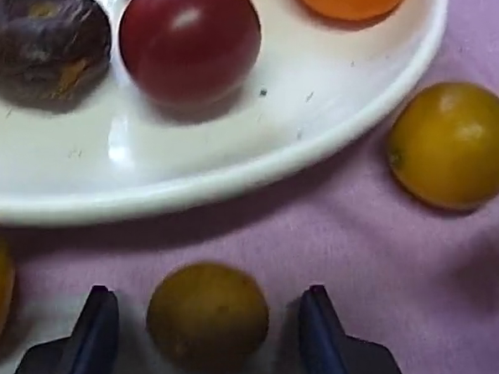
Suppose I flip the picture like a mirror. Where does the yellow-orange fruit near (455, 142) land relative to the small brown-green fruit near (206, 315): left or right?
left
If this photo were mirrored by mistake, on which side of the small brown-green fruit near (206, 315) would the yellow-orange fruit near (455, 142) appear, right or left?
left
